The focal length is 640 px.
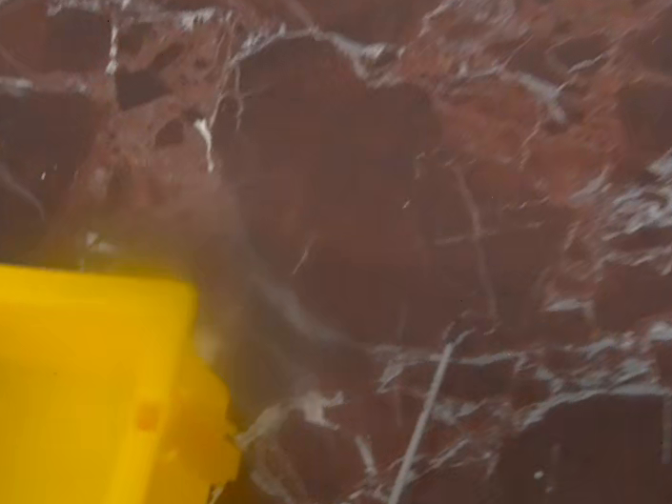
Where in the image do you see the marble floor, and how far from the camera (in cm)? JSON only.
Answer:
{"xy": [524, 131], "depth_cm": 27.4}

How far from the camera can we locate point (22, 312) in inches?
7.74

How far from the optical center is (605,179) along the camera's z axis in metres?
0.26

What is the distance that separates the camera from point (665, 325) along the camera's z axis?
23.2cm

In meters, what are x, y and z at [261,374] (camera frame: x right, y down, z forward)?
(-0.028, 0.044, 0.243)

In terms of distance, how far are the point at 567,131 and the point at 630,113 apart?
0.090 ft

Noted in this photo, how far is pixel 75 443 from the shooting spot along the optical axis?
240mm

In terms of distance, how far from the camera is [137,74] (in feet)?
1.03

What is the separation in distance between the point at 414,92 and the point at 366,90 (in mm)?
22

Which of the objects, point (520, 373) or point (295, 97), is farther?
point (295, 97)

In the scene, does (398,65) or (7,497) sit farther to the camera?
(398,65)

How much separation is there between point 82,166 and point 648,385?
0.819 feet

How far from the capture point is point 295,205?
0.27 meters

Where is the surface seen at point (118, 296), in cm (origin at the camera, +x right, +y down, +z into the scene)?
(-6.1, 1.2, 18.1)

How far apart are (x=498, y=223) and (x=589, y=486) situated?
96mm

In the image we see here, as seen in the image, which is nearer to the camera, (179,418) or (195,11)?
(179,418)

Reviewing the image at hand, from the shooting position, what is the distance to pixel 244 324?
0.828 ft

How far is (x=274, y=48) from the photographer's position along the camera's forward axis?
1.018 ft
